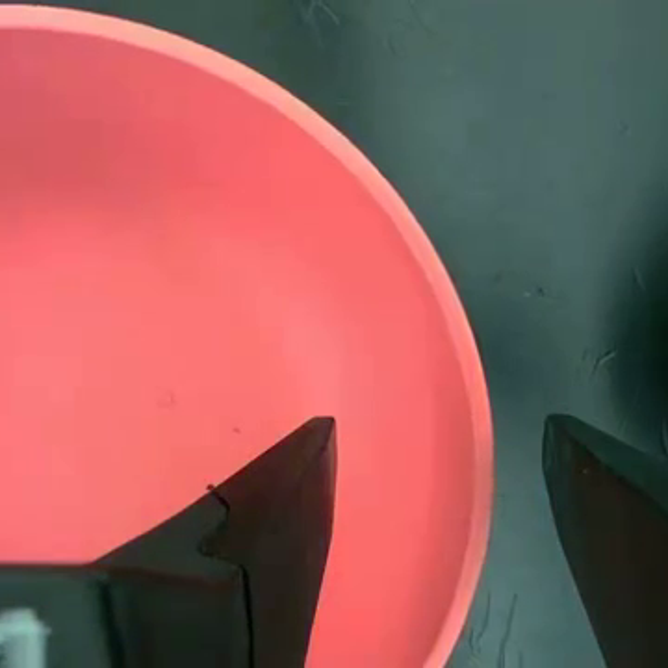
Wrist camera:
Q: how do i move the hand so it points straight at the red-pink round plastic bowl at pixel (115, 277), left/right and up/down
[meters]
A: 0.079 left; 0.016 up
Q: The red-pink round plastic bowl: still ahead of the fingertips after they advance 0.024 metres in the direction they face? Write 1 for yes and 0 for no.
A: 1
